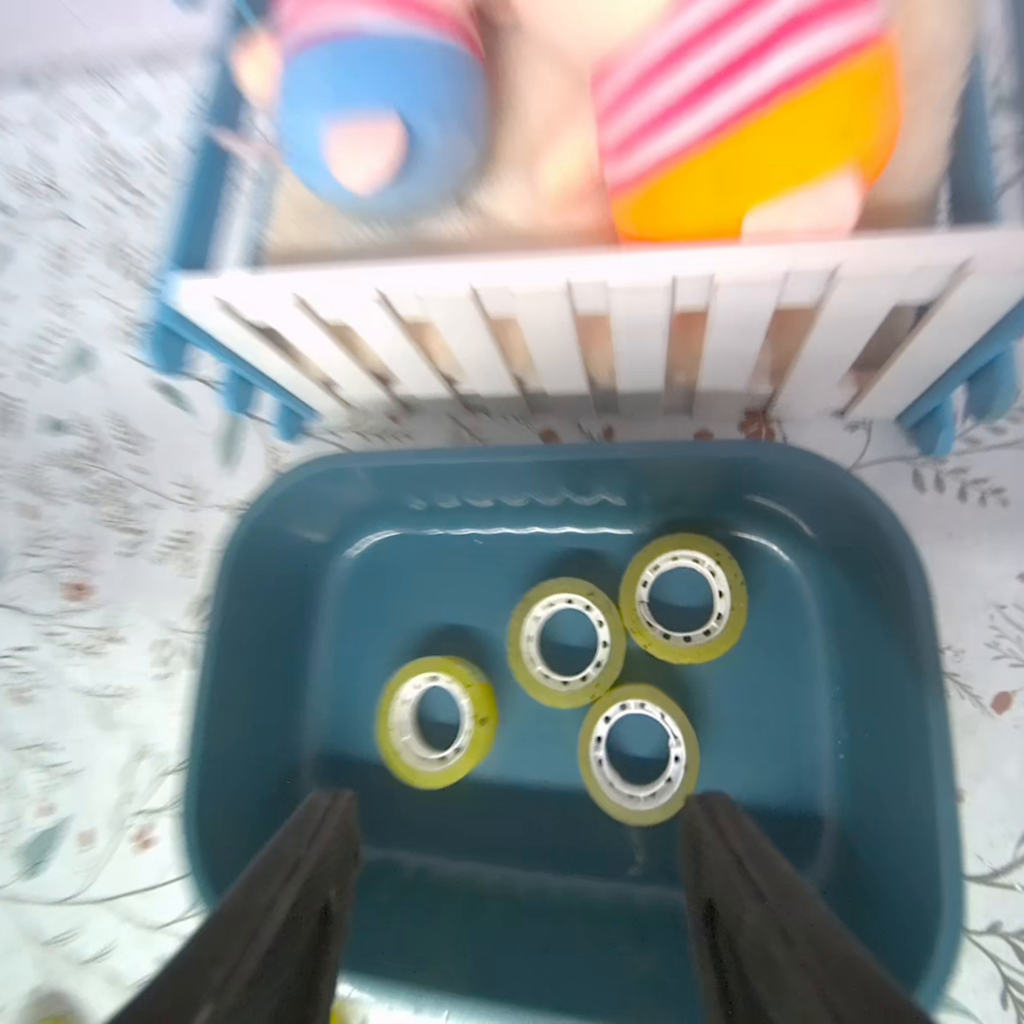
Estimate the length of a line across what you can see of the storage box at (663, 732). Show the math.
True size ~ 24.7 cm
Edge pixels: (189, 745), (948, 725)
Size in pixels = sqrt((948 - 189)**2 + (745 - 725)**2) = 759 px
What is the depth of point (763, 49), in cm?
15.4
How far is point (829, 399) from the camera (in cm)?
23.4
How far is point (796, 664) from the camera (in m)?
0.229
